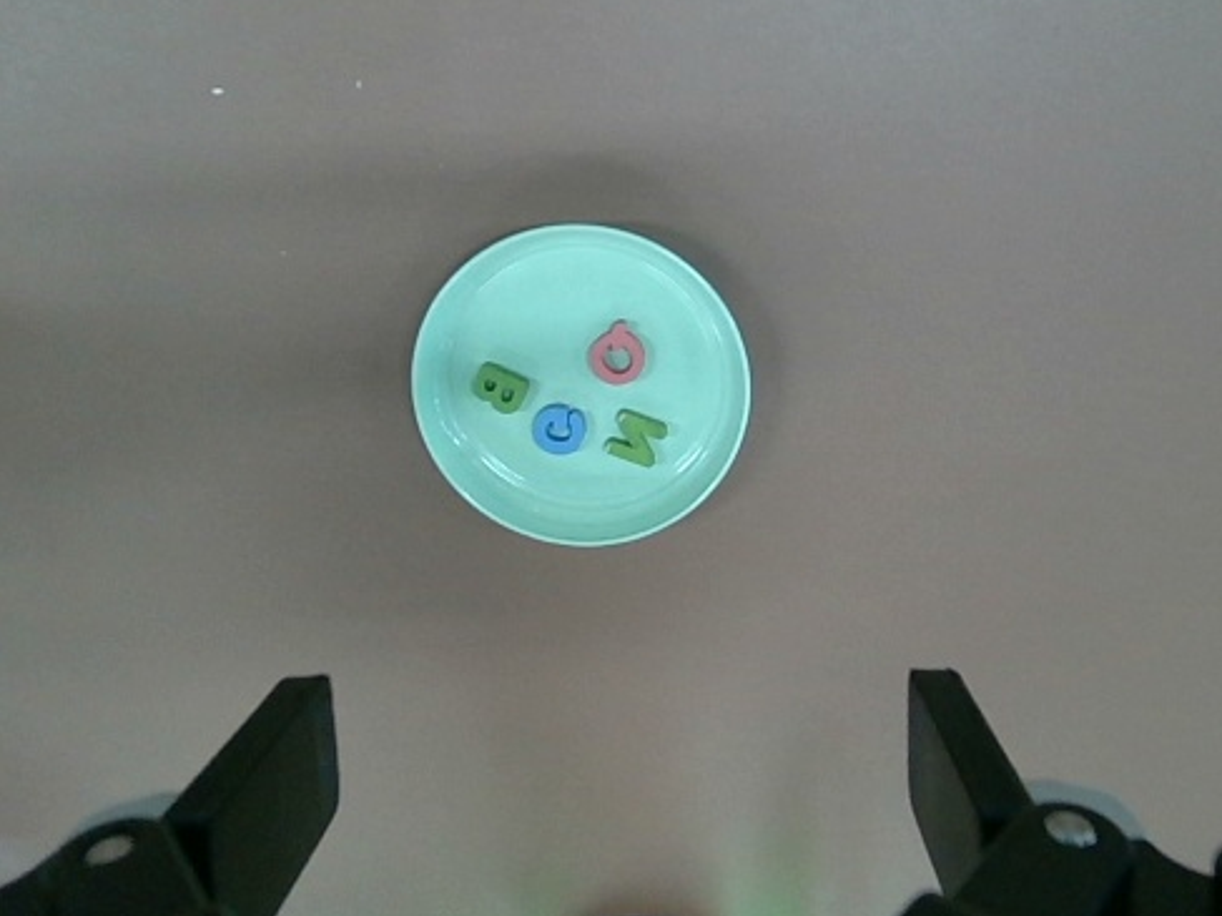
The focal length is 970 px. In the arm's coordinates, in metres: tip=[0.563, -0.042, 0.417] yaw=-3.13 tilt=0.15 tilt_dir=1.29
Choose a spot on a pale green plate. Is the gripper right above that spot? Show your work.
Pale green plate: at (457, 432)
Spot straight below the gripper: (688, 260)
Offset right in the picture ≈ -0.142 m
Offset up in the picture ≈ -0.107 m
Picture right, in the arm's axes = (cos(yaw), sin(yaw)) = (cos(-3.13), sin(-3.13)) = (-1.000, -0.012)
Picture up, in the arm's axes = (-sin(yaw), cos(yaw)) = (0.012, -1.000)
Move = offset right × picture right + offset up × picture up = -0.142 × (-1.000, -0.012) + (-0.107) × (0.012, -1.000) = (0.141, 0.109) m
New position = tip + move = (0.563, -0.042) + (0.141, 0.109) = (0.704, 0.067) m
Length of the move = √(0.141² + 0.109²) = 0.178 m
Lined up (within 0.02 m)? 0.178 ≥ 0.02, so no
